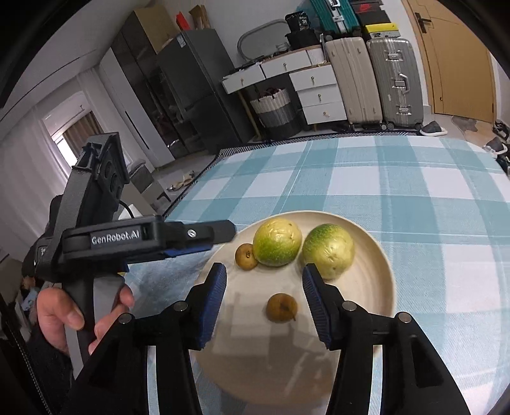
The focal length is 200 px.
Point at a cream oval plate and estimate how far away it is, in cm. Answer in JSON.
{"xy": [261, 360], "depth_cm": 14.1}
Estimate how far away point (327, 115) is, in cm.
134.3
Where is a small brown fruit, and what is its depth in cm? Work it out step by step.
Location: (245, 258)
Endpoints: (241, 244), (249, 270)
Apparent span = sqrt((249 - 241)^2 + (270 - 244)^2) = 27 px
Physical span ≈ 2.9 cm
Distance from the camera = focal length * physical span / apparent span = 200 * 2.9 / 27 = 21.5 cm
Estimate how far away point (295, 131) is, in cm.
160.5
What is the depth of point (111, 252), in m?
0.09
